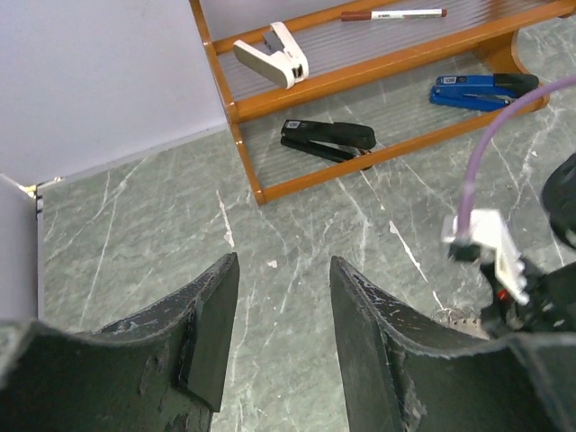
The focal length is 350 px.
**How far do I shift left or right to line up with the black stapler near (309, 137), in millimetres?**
Estimate: 28 millimetres to the right.

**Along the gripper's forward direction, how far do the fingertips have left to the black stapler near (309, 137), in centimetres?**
36.7 centimetres.

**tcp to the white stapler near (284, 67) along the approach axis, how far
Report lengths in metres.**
Roughly 0.318 metres ahead of the tips.

